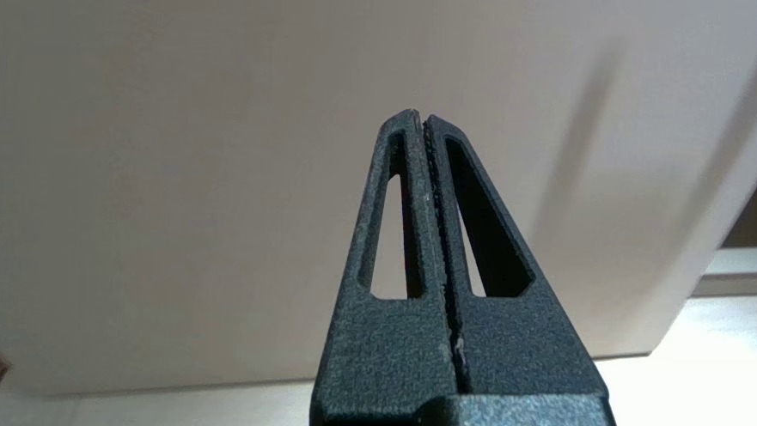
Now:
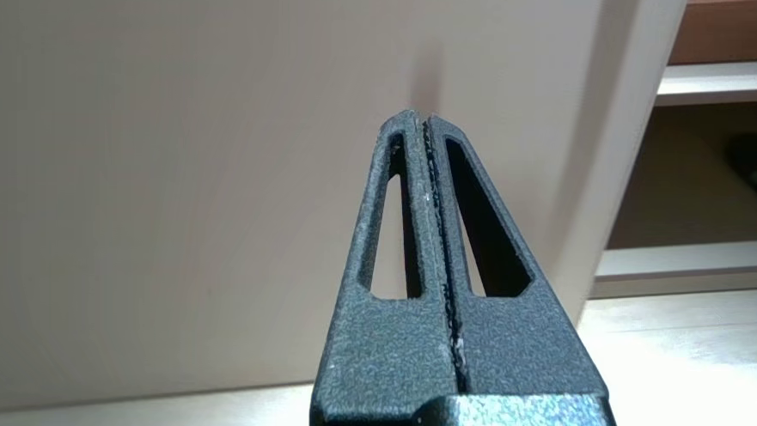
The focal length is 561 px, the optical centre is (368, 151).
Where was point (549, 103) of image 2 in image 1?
[709, 102]
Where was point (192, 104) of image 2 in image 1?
[367, 90]
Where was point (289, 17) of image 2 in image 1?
[485, 6]
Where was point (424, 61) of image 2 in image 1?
[603, 56]
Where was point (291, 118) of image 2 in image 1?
[460, 107]
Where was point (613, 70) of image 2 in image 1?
out of view
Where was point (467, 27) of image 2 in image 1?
[653, 23]
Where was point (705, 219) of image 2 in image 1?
out of view
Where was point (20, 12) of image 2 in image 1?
out of view
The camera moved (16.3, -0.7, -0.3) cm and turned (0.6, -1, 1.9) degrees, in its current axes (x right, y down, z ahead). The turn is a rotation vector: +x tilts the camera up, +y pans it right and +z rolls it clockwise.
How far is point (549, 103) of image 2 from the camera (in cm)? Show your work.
Match in image 1: (709, 102)
Lens distortion: small
With the camera's turn undone = (709, 102) rotated by (-0.6, 1, -1.9) degrees = (720, 96)
Disparity in x = 720 - 549 = 171 px
Pixels from centre = 720 - 368 = 352 px
Depth = (focal length × move right - pixels from centre × move ahead) / disparity = (561 × 16.3 - 352 × (-0.3)) / 171 = (9144.3 - (-105.6)) / 171 = 9249.9 / 171 = 54.1 cm
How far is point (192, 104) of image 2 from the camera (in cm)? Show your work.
Match in image 1: (367, 90)
Lens distortion: small
With the camera's turn undone = (367, 90) rotated by (-0.6, 1, -1.9) degrees = (375, 96)
Disparity in x = 375 - 192 = 183 px
Pixels from centre = 375 - 368 = 7 px
Depth = (focal length × move right - pixels from centre × move ahead) / disparity = (561 × 16.3 - 7 × (-0.3)) / 183 = (9144.3 - (-2.1)) / 183 = 9146.4 / 183 = 50.0 cm
